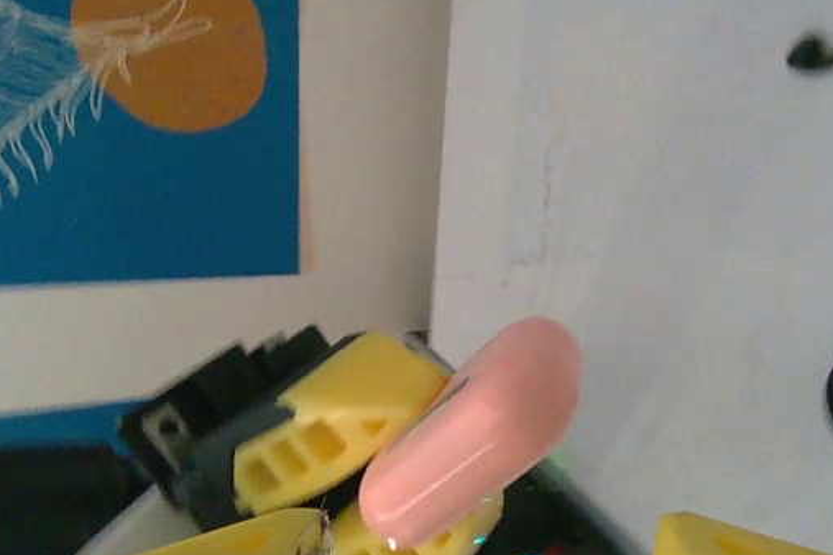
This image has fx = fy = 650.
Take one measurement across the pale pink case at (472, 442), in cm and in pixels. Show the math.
Actual size ≈ 6.0 cm
Edge pixels: (379, 536), (574, 341)
Apparent size = √((574 - 379)² + (536 - 341)²) = 276 px
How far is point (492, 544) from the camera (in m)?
0.466
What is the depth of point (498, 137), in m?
0.540
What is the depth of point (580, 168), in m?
0.443
